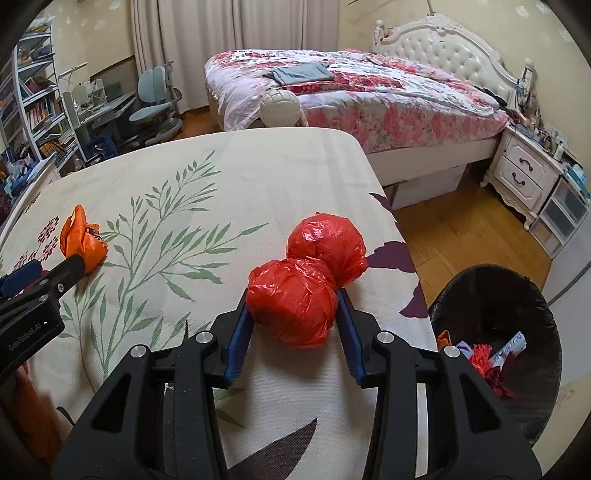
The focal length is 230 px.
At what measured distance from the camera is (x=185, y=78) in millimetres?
1895

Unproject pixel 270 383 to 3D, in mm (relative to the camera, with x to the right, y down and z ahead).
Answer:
(-13, 75, 100)

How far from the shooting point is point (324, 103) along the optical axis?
50.2 centimetres

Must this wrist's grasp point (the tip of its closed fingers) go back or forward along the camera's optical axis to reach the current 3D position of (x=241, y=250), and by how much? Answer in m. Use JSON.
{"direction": "forward", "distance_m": 0.026}

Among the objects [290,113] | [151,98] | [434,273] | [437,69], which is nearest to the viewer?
[290,113]

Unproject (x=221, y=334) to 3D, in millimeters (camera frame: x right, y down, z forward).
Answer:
(-29, 37, 79)

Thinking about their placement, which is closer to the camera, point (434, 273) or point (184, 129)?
point (434, 273)

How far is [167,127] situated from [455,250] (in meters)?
2.587

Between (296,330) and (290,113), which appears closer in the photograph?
(296,330)

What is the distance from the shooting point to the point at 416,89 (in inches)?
25.55

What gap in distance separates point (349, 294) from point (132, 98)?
2708 millimetres

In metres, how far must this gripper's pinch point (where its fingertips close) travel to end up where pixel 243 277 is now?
0.039

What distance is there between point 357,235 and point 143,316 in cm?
14.4

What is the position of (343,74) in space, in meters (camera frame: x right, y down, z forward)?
(0.149, -0.520, 0.576)

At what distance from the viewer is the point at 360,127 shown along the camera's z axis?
59.1 cm

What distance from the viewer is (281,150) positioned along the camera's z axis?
248 mm

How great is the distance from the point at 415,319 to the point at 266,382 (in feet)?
0.315

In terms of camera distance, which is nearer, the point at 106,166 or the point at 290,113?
the point at 106,166

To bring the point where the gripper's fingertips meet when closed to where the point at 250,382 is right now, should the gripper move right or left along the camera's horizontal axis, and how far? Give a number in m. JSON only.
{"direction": "left", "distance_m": 0.025}

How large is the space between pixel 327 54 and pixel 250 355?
2342mm

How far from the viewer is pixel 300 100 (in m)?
0.492

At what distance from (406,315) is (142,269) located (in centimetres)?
18.7

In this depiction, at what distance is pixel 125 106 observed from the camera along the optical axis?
138.3 centimetres

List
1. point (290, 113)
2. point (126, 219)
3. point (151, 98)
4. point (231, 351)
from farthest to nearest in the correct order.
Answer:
point (151, 98)
point (290, 113)
point (126, 219)
point (231, 351)

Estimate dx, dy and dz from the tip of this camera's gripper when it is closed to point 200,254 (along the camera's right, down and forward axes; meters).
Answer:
(-0.070, -0.025, 0.024)

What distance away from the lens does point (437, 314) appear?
7.31 inches

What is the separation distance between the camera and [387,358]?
66mm
